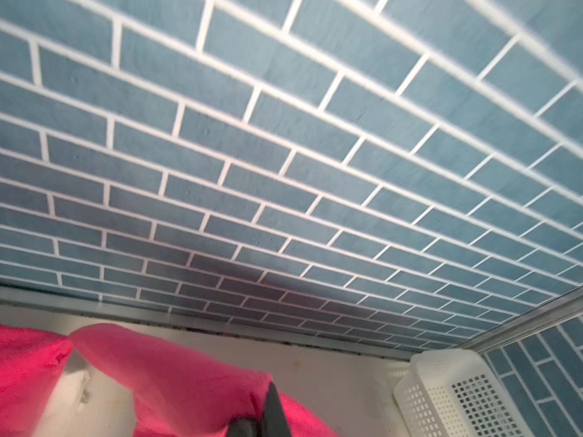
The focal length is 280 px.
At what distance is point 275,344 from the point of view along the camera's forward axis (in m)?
0.573

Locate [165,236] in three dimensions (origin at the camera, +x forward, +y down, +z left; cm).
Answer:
(37.2, 2.4, 18.0)

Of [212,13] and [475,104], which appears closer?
[212,13]

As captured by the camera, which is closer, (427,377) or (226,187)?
(226,187)

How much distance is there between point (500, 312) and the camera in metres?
0.708

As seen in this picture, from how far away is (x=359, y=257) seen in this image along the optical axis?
47.2cm

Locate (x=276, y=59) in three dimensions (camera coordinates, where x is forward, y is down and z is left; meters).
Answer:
(0.249, -0.129, 0.015)

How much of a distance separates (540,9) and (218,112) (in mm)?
281

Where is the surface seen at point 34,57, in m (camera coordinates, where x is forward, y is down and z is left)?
(0.210, -0.125, 0.214)

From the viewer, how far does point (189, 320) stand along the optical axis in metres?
0.517

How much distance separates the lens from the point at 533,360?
0.677 m

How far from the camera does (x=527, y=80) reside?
0.307 meters

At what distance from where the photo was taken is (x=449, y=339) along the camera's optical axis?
31.23 inches

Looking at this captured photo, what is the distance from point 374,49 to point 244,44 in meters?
0.113

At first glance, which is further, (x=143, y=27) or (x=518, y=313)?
(x=518, y=313)

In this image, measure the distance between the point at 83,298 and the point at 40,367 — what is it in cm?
16.2

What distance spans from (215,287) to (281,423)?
0.430 metres

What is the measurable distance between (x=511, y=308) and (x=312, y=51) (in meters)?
0.730

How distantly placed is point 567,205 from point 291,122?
0.430 m

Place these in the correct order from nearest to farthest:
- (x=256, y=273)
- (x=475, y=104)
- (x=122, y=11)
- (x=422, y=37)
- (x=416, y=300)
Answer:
(x=122, y=11) → (x=422, y=37) → (x=475, y=104) → (x=256, y=273) → (x=416, y=300)

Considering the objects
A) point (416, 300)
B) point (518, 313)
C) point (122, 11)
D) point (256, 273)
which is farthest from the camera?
point (518, 313)

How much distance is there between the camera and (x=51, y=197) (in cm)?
29.8

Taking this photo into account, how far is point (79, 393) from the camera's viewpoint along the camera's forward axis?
35.1cm
